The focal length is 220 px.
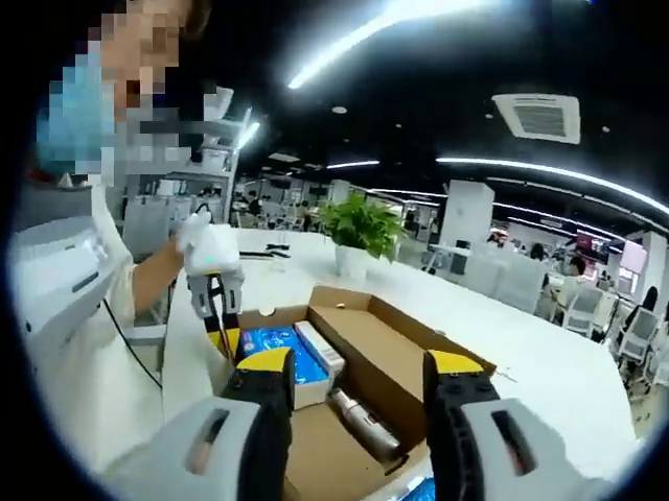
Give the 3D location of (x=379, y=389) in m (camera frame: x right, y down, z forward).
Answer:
(0.035, 0.164, 0.230)

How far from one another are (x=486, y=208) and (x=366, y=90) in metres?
4.07

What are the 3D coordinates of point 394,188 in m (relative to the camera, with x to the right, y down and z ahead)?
(1.069, -1.632, 5.184)

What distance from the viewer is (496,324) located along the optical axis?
621 mm

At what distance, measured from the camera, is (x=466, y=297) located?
2.846 ft

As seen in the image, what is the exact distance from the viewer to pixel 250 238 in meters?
1.30

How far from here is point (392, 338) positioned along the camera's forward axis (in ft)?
1.18

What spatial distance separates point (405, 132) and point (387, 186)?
79.06 inches

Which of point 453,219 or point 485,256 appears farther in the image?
point 453,219

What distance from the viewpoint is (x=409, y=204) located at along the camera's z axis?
5.12 m

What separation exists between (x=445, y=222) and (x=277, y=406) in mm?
5710

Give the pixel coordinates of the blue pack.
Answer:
[275, 344]

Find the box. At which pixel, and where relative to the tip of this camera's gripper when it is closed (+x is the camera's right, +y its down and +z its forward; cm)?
[397, 350], offset (6.1, 9.4, 18.7)

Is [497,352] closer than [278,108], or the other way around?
[497,352]

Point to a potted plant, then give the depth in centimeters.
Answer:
(360, 224), 81.8 centimeters

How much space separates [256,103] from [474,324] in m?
4.03

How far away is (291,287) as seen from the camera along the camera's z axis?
2.210 ft

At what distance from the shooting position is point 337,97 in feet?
8.38

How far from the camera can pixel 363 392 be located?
9.83 inches

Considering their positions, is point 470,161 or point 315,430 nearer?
point 315,430
